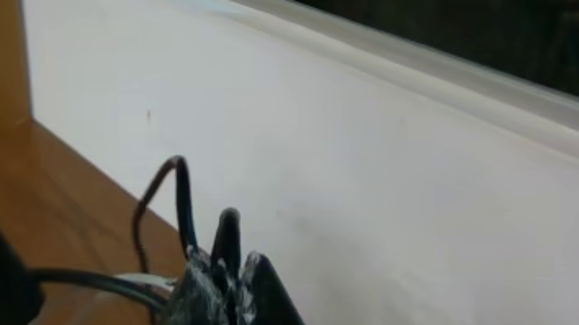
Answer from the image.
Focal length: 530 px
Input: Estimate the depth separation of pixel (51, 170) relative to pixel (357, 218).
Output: Roughly 0.293 m.
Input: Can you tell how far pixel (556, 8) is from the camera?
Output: Roughly 0.448 m.
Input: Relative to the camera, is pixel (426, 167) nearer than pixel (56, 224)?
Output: Yes.
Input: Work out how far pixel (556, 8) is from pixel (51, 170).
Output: Roughly 0.764 m.
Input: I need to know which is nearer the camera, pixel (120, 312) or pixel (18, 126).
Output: Pixel (120, 312).
